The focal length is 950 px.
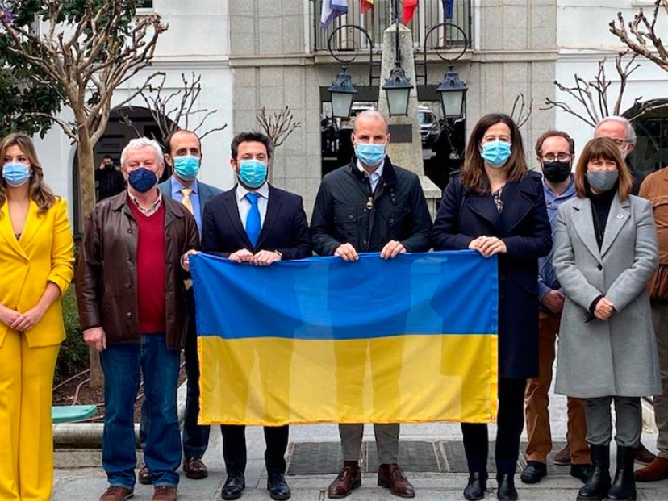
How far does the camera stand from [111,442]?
222 inches

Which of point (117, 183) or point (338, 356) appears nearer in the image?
point (338, 356)

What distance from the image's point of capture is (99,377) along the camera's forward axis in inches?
333

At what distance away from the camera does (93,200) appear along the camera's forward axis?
8.29m

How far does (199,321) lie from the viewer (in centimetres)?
575

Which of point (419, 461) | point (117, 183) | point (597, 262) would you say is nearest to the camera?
point (597, 262)

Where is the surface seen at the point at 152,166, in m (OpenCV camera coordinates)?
(-1.09, -0.50, 5.66)

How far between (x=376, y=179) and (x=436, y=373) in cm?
123

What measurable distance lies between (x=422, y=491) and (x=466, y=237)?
5.22ft

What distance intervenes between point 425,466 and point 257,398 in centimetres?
137

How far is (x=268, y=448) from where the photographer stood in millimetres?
5844

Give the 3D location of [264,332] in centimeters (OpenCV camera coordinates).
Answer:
(-43, 50, 578)

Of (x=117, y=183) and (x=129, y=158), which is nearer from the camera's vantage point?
(x=129, y=158)

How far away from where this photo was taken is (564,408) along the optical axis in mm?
8050

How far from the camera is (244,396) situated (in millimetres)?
5788

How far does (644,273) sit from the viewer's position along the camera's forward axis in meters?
5.35

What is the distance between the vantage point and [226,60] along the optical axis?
19.8 metres

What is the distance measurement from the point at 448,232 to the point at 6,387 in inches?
109

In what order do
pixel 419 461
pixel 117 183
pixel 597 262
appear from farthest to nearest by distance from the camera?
1. pixel 117 183
2. pixel 419 461
3. pixel 597 262

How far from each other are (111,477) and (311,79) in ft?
49.8

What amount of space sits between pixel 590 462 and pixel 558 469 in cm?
36

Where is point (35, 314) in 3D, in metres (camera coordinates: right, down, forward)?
(-1.70, 0.36, 5.39)
